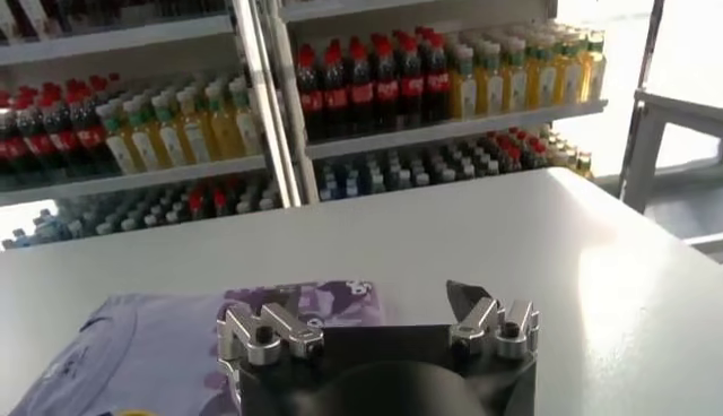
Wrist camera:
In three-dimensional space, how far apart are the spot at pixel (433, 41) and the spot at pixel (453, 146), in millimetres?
399 millimetres
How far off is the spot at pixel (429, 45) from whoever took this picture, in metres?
I'd estimate 0.994 metres.
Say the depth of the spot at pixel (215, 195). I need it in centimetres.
The camera is 116.0 centimetres from the spot at pixel (215, 195).
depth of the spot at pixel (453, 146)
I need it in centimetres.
I'd estimate 130.5 centimetres.
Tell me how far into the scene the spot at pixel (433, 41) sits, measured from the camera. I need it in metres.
The camera is 1.004 metres from the spot at pixel (433, 41).
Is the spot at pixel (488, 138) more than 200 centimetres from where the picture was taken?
nope
